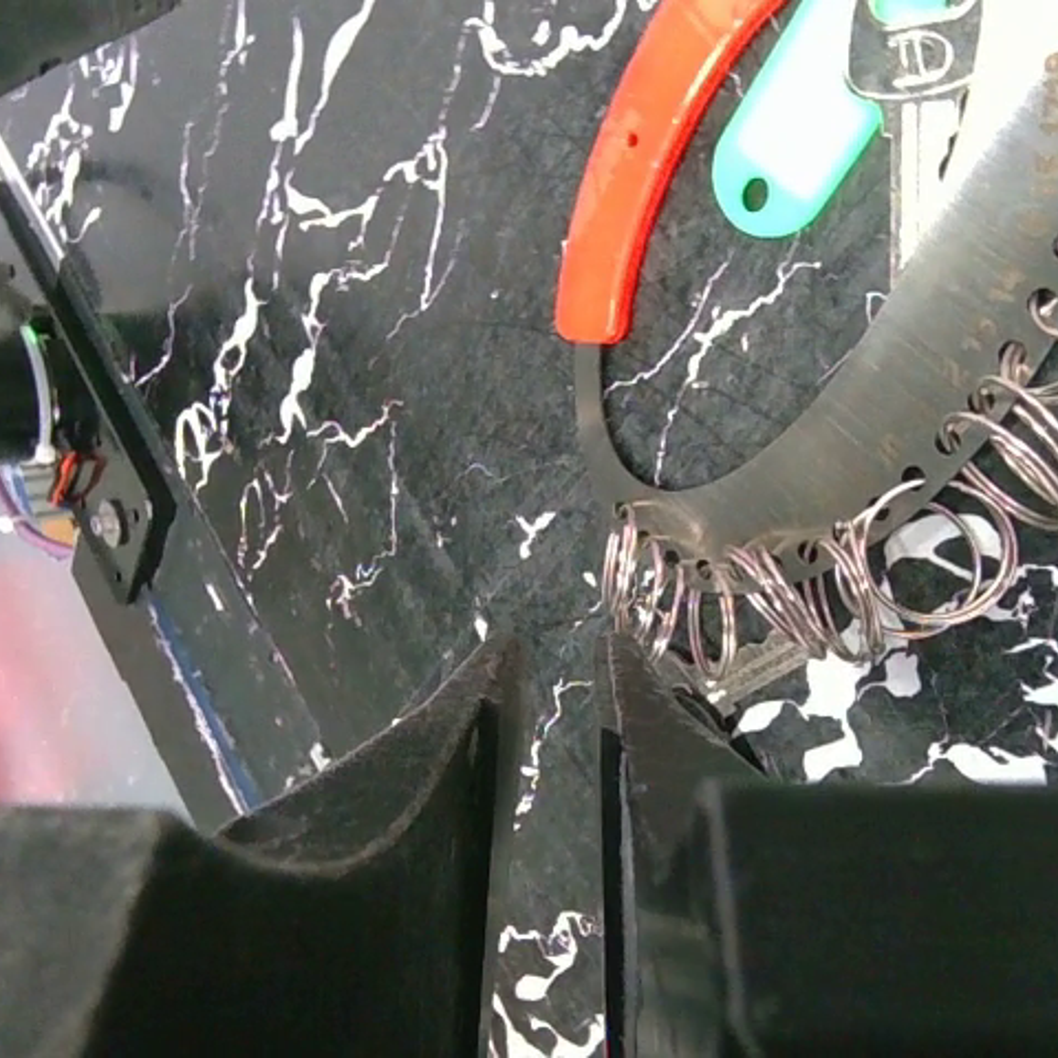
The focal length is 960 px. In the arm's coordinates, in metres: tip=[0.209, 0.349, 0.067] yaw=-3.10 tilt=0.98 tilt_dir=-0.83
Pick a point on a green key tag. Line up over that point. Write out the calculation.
Green key tag: at (799, 131)
Going straight down, the gripper lands at: (733, 597)
Error right in the image: about 0.014 m
Error up in the image: about 0.081 m
Image right, in the arm's axes = (cos(yaw), sin(yaw)) = (cos(-3.10), sin(-3.10)) = (-0.999, -0.042)
Image up, in the arm's axes = (-sin(yaw), cos(yaw)) = (0.042, -0.999)
Move = error right * image right + error up * image up = 0.014 * (-0.999, -0.042) + 0.081 * (0.042, -0.999) = (-0.011, -0.082) m
Target = tip + move = (0.209, 0.349) + (-0.011, -0.082) = (0.198, 0.267) m
Distance to move = sqrt((-0.011)^2 + (-0.082)^2) = 0.083 m
Lined up before the move (within 0.02 m)? 0.083 >= 0.02, so no
